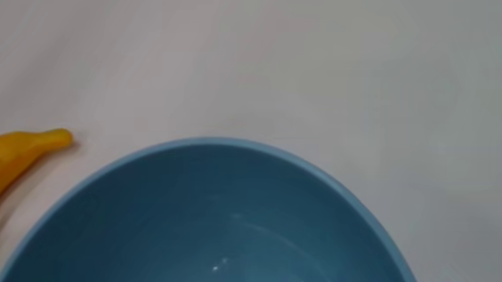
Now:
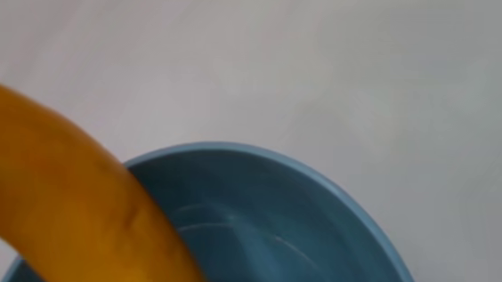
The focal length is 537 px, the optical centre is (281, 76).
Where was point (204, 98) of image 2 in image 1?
[184, 103]
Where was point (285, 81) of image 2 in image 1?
[259, 93]
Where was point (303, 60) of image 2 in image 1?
[277, 76]
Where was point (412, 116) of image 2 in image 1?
[369, 132]
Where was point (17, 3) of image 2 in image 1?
[18, 3]
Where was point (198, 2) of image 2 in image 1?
[189, 17]
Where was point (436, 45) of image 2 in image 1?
[396, 74]
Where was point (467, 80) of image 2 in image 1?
[420, 106]
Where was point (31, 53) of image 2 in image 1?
[26, 50]
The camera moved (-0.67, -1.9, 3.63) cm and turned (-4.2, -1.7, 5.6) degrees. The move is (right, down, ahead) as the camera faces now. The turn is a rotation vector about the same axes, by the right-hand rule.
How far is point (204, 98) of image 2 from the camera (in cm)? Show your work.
Same point in image 1: (184, 103)
Lens distortion: small
Corrected for the turn = (184, 103) rotated by (4.2, 1.7, -5.6) degrees = (202, 72)
Parallax in y = 72 − 98 = -26 px
Pixels from centre = 72 − 76 = -4 px
Depth = (focal length × move down − pixels from centre × move ahead) / parallax = (537 × (-1.9) − (-4) × 3.63) / (-26) = (-1020.3 − (-14.52)) / (-26) = -1005.78 / (-26) = 38.7 cm
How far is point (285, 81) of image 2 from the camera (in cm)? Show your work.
Same point in image 1: (259, 93)
Lens distortion: small
Corrected for the turn = (259, 93) rotated by (4.2, 1.7, -5.6) degrees = (275, 55)
Parallax in y = 55 − 81 = -26 px
Pixels from centre = 55 − 76 = -21 px
Depth = (focal length × move down − pixels from centre × move ahead) / parallax = (537 × (-1.9) − (-21) × 3.63) / (-26) = (-1020.3 − (-76.23)) / (-26) = -944.07 / (-26) = 36.3 cm
